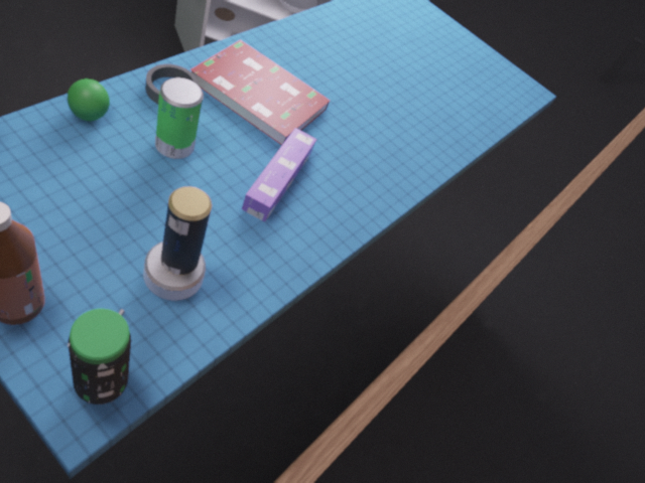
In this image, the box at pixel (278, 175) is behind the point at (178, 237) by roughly 9.1 inches.
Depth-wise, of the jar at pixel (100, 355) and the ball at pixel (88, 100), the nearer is the jar.
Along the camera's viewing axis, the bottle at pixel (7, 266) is 23.3 inches out.
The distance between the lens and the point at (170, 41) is 89.6 inches.
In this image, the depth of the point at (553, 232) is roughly 90.4 inches.
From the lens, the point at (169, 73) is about 40.6 inches away.
